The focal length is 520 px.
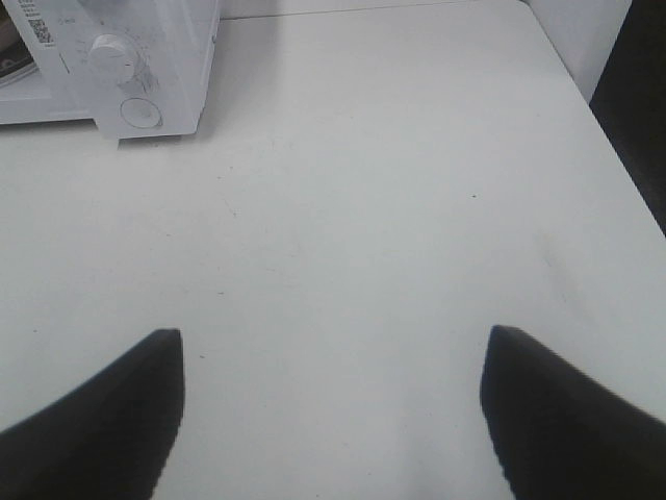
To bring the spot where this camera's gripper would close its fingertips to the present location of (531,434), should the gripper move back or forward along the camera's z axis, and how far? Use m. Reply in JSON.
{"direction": "back", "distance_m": 0.023}

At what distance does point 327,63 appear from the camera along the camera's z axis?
60.8cm

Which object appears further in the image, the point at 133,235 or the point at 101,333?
the point at 133,235

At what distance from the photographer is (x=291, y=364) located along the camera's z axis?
37.2 cm

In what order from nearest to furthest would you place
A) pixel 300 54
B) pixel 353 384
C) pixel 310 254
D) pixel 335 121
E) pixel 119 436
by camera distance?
pixel 119 436, pixel 353 384, pixel 310 254, pixel 335 121, pixel 300 54

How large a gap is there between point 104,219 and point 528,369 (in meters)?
0.45

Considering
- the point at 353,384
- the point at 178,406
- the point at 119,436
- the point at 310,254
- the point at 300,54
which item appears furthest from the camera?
the point at 300,54

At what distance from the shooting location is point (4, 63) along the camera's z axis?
54.0 centimetres

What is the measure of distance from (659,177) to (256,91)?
44.7 centimetres

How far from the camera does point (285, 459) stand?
0.33 meters

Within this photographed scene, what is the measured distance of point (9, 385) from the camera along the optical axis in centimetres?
37.5

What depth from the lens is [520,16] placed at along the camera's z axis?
0.65 m

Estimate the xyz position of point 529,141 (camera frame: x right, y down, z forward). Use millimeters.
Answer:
(191, -86, 509)

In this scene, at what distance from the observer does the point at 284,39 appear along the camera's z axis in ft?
2.11

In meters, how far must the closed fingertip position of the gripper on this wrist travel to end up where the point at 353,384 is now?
0.25

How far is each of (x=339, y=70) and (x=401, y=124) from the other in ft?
0.38

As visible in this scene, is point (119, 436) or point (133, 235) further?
point (133, 235)

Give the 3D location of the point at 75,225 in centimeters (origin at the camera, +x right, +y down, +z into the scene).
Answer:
(-23.0, -0.3, 46.7)

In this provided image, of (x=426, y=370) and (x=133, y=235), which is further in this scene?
(x=133, y=235)

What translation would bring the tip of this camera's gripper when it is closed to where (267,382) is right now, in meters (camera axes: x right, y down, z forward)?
(-0.046, 0.076, 0.244)

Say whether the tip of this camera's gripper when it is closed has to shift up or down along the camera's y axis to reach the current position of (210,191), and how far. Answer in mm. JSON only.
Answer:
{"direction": "up", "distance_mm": 67}

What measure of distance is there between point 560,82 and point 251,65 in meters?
0.35

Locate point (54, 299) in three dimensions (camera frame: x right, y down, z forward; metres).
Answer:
(-0.222, 0.056, 0.418)

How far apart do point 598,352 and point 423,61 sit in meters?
0.37

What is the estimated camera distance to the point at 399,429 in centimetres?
34.0

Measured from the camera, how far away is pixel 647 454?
0.227 ft

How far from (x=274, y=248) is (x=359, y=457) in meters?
0.18
